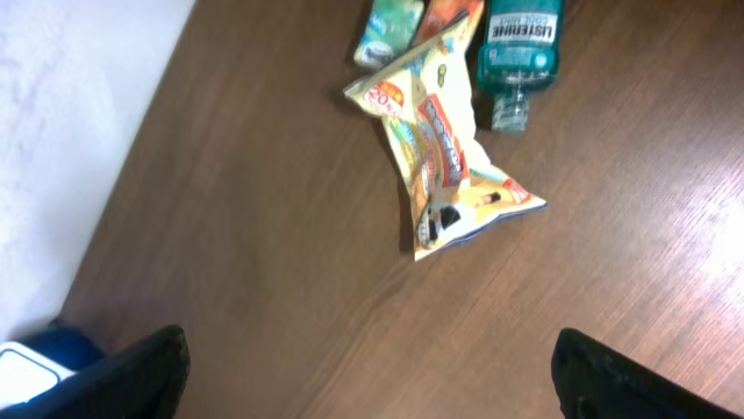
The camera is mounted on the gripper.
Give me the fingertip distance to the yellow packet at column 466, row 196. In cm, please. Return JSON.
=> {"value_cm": 24.0}
